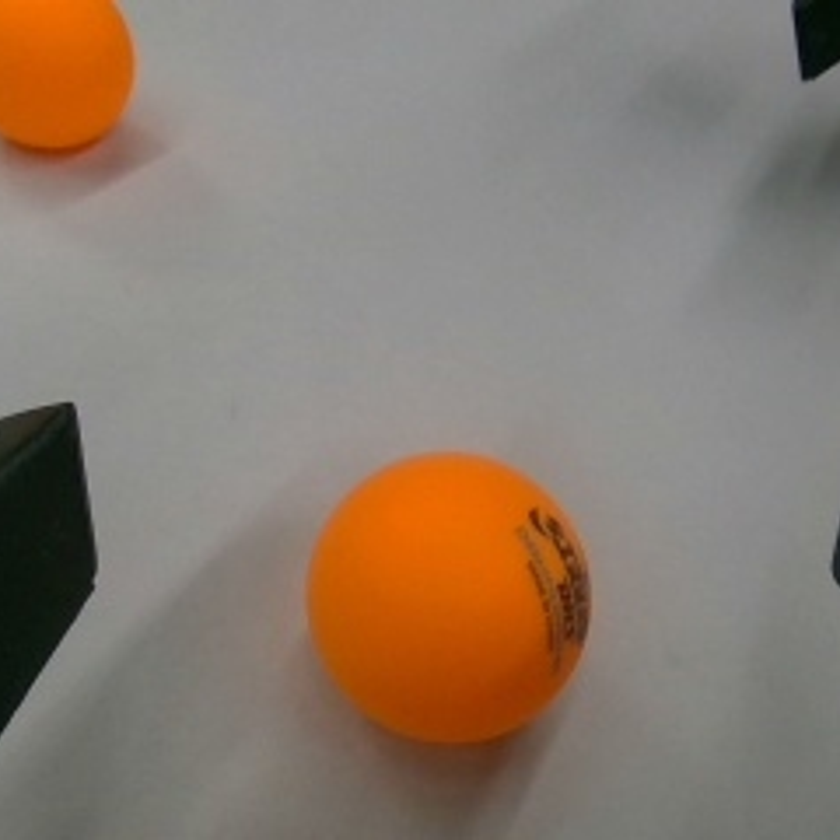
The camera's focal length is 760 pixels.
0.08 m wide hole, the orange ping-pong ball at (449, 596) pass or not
Yes.
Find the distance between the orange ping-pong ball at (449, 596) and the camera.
93 mm.
